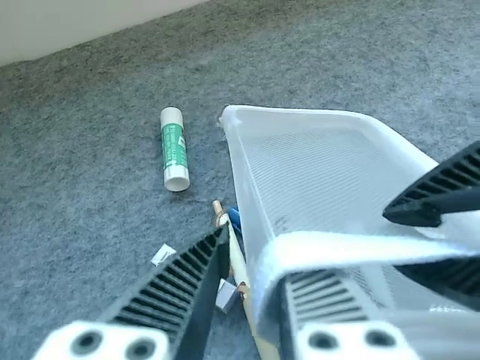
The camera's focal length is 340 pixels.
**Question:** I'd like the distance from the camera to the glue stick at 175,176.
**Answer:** approx. 0.260 m

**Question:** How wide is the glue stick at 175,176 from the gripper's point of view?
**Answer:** approx. 0.018 m

